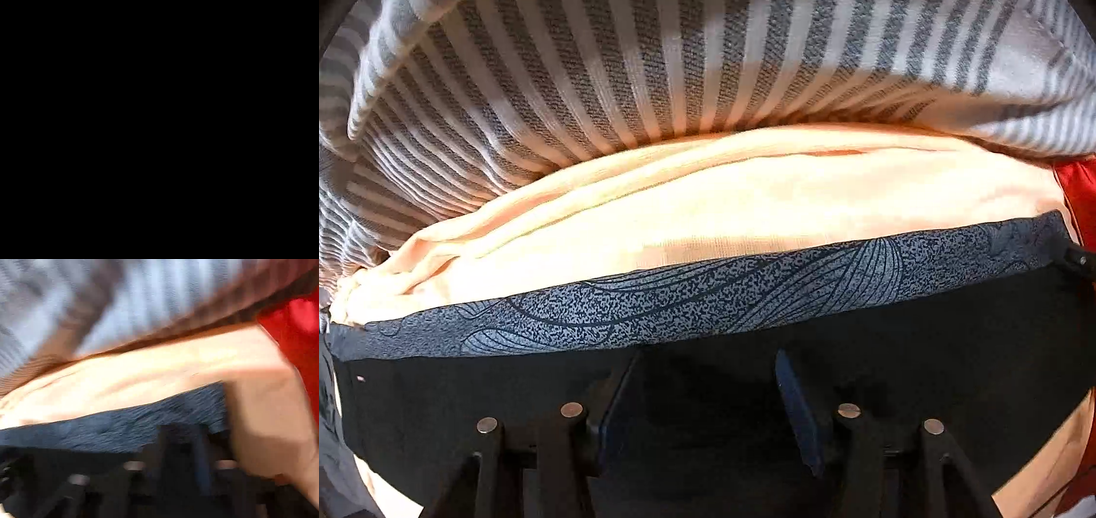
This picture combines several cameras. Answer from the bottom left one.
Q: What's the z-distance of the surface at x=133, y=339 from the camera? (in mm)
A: Somewhere near 187 mm.
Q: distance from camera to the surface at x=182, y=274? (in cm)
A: 12.0 cm from the camera.
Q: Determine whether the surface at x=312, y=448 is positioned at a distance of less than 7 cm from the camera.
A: no
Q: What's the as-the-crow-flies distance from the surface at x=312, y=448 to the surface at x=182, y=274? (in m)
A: Estimated: 0.185 m.
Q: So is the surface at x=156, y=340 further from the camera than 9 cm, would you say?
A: yes
